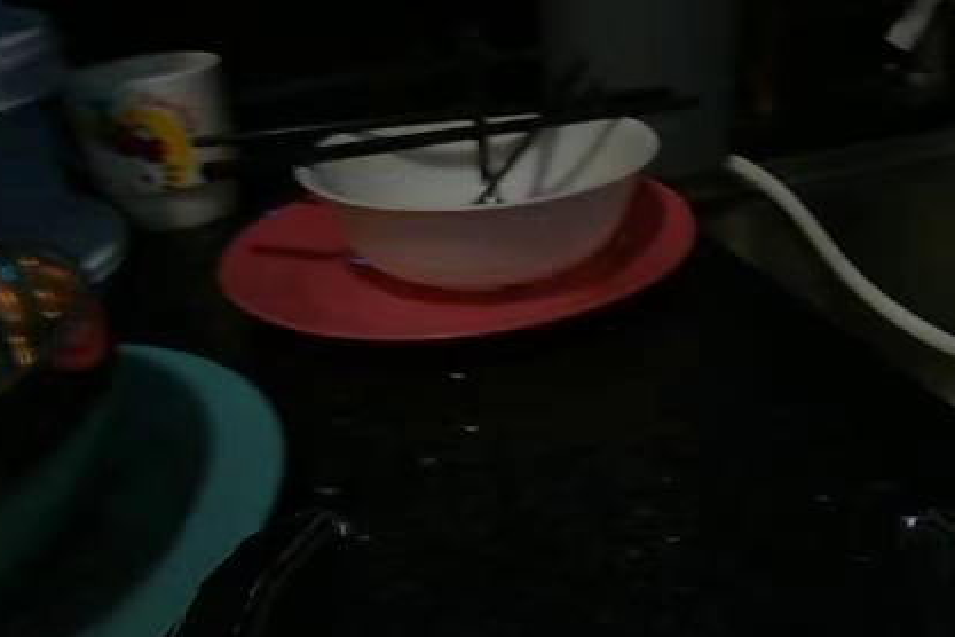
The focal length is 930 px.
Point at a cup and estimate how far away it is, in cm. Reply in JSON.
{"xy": [143, 108], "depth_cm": 48.5}
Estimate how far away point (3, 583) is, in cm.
23.7
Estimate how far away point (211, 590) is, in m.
0.085
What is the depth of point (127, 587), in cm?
25.4
